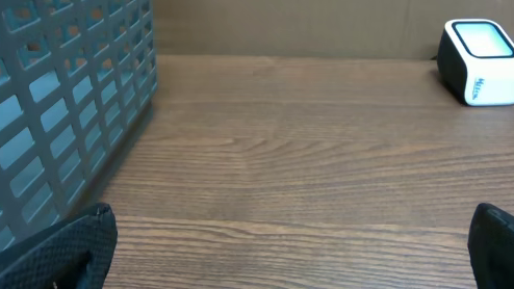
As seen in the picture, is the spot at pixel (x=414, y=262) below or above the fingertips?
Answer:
In the picture, the spot at pixel (x=414, y=262) is below the fingertips.
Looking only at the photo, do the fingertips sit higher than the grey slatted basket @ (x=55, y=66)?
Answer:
No.
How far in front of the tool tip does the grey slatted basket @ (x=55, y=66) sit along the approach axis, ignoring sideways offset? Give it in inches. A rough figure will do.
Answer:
Around 6 in forward.
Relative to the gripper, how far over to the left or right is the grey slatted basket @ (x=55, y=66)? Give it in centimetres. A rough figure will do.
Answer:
Maybe 16 cm to the left.
